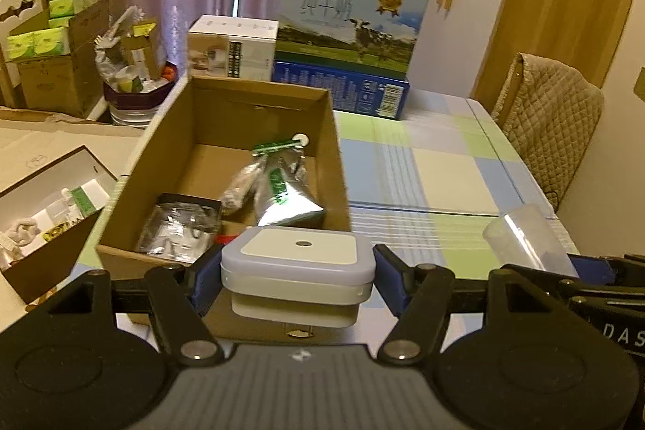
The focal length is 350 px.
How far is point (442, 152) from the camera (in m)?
0.668
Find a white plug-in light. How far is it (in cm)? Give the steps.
Position in the image: (296, 266)
Opposite edges: (221, 277), (371, 289)
Size in pixels = √((371 - 221)² + (289 - 277)²) = 150 px
True size ≈ 5.5 cm
Distance = focal length · true size / size in pixels = 350 · 5.5 / 150 = 12.8 cm
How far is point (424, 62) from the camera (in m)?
1.310
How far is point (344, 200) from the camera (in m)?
0.337
